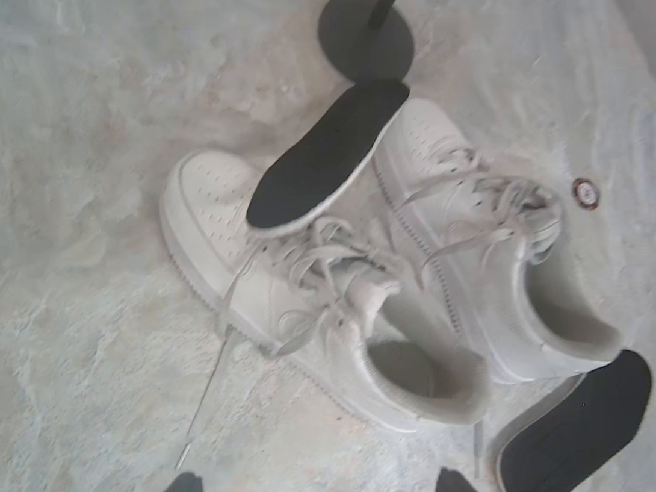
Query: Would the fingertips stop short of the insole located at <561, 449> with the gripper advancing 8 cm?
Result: Yep.
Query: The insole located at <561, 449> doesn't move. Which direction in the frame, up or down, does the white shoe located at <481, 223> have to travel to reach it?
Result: down
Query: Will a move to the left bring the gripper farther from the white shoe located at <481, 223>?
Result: Yep.
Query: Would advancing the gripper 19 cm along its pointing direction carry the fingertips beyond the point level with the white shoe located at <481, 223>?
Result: Nope.
